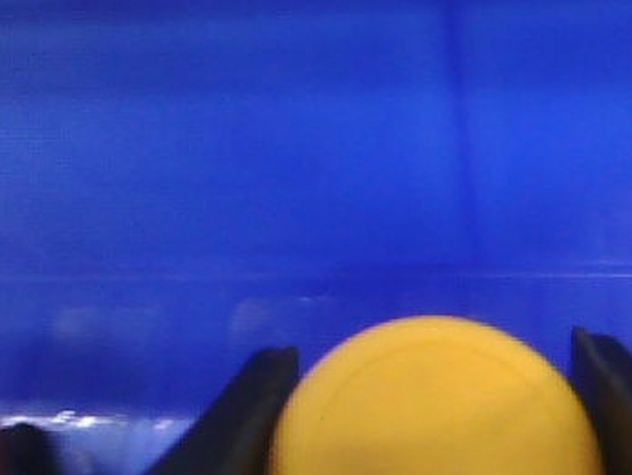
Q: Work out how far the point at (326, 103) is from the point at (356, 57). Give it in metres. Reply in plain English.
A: Going straight from the point at (326, 103) to the point at (356, 57) covers 0.018m.
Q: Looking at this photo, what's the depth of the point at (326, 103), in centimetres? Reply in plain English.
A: The z-distance from the camera to the point at (326, 103) is 20.6cm.
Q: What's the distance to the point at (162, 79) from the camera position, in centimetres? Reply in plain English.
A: Measured from the camera, the point at (162, 79) is 20.5cm away.
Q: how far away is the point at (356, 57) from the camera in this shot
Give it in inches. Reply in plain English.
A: The point at (356, 57) sits 7.5in from the camera.
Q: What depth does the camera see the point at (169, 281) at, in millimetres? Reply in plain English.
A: Seen from the camera, the point at (169, 281) lies at a depth of 295mm.
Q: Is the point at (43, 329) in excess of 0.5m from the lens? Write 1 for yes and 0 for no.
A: 0
